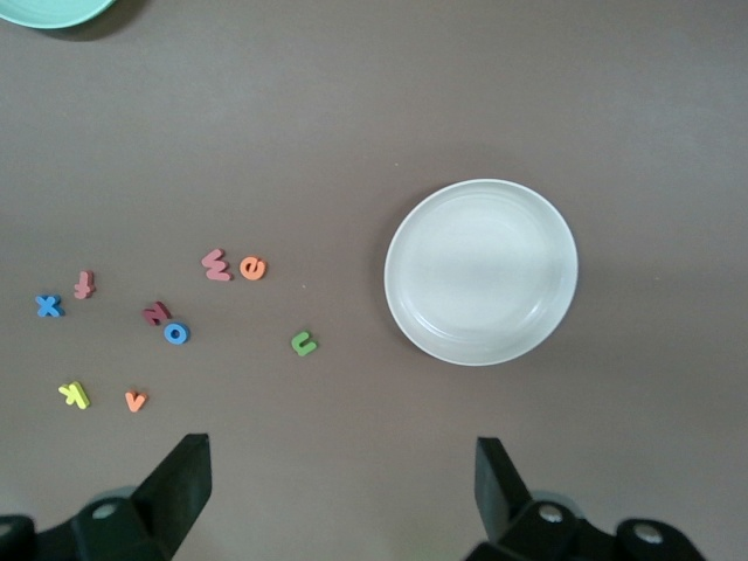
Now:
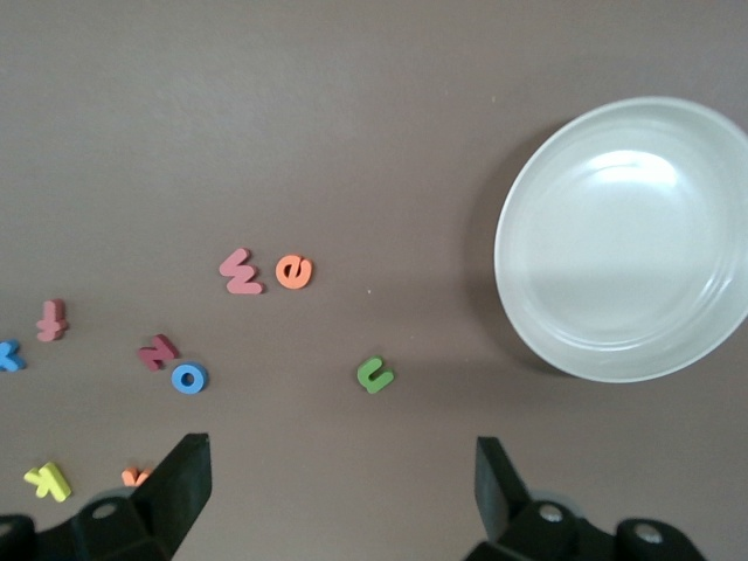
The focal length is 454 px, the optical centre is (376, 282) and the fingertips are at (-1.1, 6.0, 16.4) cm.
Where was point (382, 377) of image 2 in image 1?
[309, 345]
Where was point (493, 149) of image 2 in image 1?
[394, 198]
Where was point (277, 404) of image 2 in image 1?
[236, 357]
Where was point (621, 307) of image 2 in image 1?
[475, 315]
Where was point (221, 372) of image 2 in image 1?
[199, 331]
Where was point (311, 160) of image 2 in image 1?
[269, 193]
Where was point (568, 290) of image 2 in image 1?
[439, 299]
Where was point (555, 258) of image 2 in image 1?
[432, 277]
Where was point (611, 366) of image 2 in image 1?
[464, 353]
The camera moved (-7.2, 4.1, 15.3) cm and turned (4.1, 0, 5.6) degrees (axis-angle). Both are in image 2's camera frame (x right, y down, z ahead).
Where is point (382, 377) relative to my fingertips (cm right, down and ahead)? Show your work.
In image 1: (309, 345)
Lens distortion: small
Corrected for the turn = (309, 345) rotated by (-4.1, 0, -5.6) degrees = (316, 385)
Disparity in x = 316 − 382 = -66 px
Pixels from centre = 316 − 376 = -60 px
Depth = (focal length × move right − pixels from centre × move ahead) ÷ disparity = (454 × (-7.2) − (-60) × 15.3) ÷ (-66) = (-3268.8 − (-918)) ÷ (-66) = -2350.8 ÷ (-66) = 35.6 cm
Right of the camera = (x − centre x) × depth ÷ focal length = (382 − 376) × 35.6 ÷ 454 = 0.5 cm
Down from the camera = (y − centre y) × depth ÷ focal length = (377 − 282) × 35.6 ÷ 454 = 7.4 cm
Offset = (right, down, depth) − fingertips = (0.5, 7.4, 35.6) − (-1.1, 6.0, 16.4) = (1.6, 1.4, 19.2) cm
Between the fingers? no
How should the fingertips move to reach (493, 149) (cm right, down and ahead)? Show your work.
In image 1: (394, 198)
Lens distortion: small
Corrected for the turn = (394, 198) rotated by (-4.1, 0, -5.6) degrees = (387, 230)
Disparity in x = 387 − 493 = -106 px
Pixels from centre = 387 − 376 = 11 px
Depth = (focal length × move right − pixels from centre × move ahead) ÷ disparity = (454 × (-7.2) − 11 × 15.3) ÷ (-106) = (-3268.8 − 168.3) ÷ (-106) = -3437.1 ÷ (-106) = 32.4 cm
Right of the camera = (x − centre x) × depth ÷ focal length = (493 − 376) × 32.4 ÷ 454 = 8.3 cm
Down from the camera = (y − centre y) × depth ÷ focal length = (149 − 282) × 32.4 ÷ 454 = -9.5 cm
Offset = (right, down, depth) − fingertips = (8.3, -9.5, 32.4) − (-1.1, 6.0, 16.4) = (9.4, -15.5, 16.0) cm
Between the fingers? no
